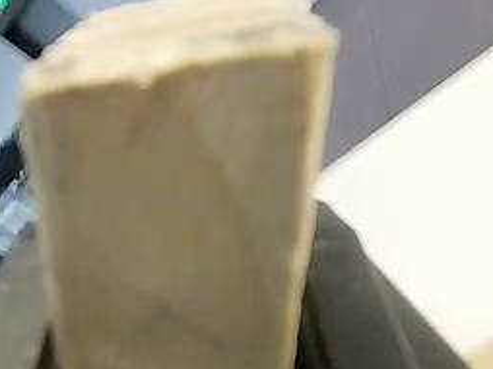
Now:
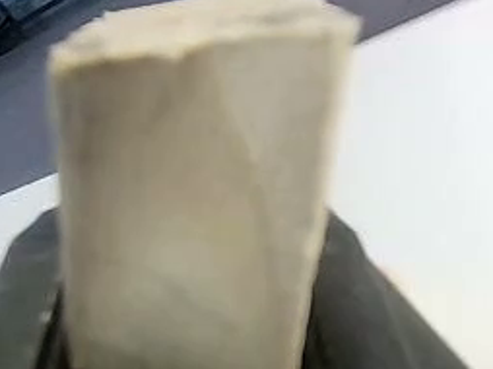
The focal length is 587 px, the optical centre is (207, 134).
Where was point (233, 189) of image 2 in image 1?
moved
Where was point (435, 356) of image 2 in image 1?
on the gripper
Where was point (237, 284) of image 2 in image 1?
moved
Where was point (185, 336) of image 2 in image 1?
moved
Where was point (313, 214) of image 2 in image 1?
on the gripper
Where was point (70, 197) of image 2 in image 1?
on the gripper
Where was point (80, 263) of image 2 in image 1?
on the gripper
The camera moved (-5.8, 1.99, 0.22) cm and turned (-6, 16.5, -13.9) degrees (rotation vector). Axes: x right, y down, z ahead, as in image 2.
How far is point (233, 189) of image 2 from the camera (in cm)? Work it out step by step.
In image 1: it moved, so can't triangulate
Depth by eye ≈ 5.5 cm
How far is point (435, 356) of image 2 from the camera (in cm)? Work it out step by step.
In image 1: it moves with the camera, so can't triangulate
Depth by eye ≈ 6.0 cm
